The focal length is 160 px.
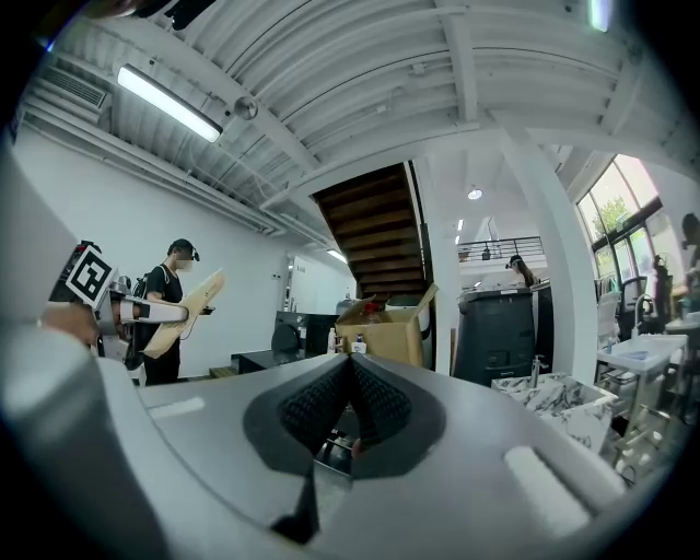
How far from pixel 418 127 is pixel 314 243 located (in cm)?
283.2

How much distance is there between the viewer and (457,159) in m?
3.16

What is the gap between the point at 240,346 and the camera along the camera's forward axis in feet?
7.36

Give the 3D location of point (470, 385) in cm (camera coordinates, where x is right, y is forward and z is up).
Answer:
(5.8, 6.1, -5.3)

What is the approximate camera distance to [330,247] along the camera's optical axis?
360.2 centimetres

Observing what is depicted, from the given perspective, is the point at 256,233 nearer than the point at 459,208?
Yes

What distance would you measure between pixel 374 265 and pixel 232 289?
237.4 centimetres

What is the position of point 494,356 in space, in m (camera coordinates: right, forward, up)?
(0.984, 0.857, -0.550)

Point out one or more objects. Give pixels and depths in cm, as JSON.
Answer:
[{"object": "packet", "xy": [201, 295], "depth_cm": 23.0}]

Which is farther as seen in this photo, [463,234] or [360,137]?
[463,234]

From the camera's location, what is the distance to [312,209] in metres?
2.33

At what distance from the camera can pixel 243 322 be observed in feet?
7.74

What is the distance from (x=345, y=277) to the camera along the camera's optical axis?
478.7 centimetres

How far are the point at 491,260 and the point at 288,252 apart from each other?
21.184ft

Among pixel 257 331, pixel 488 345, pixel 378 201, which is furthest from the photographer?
pixel 257 331

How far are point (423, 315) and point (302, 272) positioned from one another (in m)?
2.65

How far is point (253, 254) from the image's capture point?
2.64 meters

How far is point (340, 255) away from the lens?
3908mm
